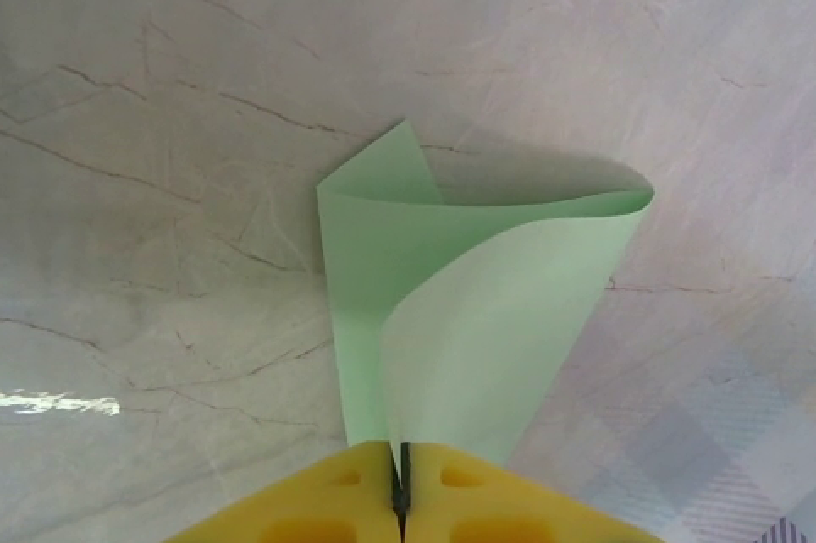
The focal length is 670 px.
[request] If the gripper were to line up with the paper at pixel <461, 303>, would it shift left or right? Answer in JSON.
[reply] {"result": "right"}
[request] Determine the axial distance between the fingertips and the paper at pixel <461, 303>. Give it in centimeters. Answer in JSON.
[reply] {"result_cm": 4.3}
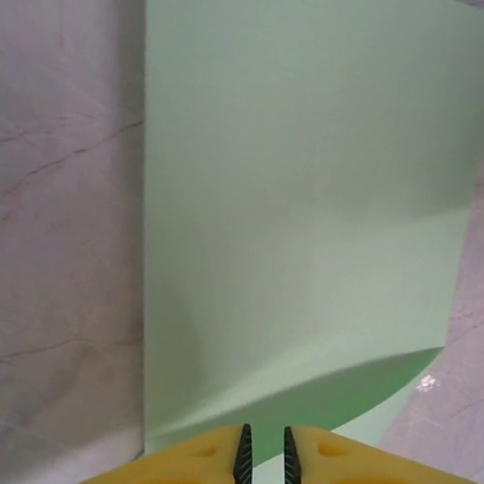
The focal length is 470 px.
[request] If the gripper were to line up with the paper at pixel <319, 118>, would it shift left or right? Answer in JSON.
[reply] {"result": "right"}
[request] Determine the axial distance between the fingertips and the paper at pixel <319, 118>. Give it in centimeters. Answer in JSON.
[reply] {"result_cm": 4.1}
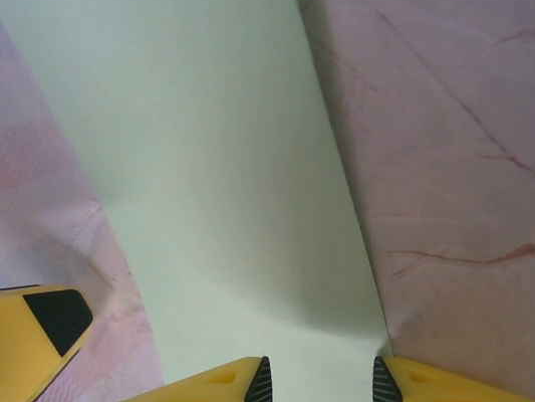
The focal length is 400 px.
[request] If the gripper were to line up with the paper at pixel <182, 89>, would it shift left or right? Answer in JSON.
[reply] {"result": "left"}
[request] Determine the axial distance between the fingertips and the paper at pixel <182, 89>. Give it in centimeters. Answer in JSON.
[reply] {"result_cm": 2.1}
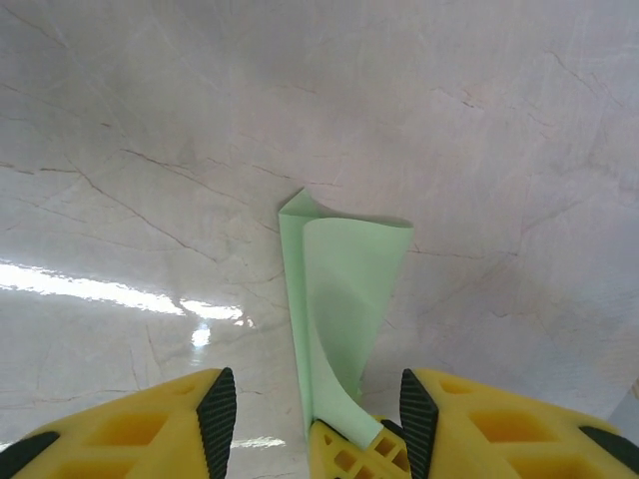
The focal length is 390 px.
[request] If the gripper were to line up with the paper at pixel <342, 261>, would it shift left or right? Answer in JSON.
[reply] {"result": "right"}
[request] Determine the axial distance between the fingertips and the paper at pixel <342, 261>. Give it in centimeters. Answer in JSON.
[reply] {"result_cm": 10.3}
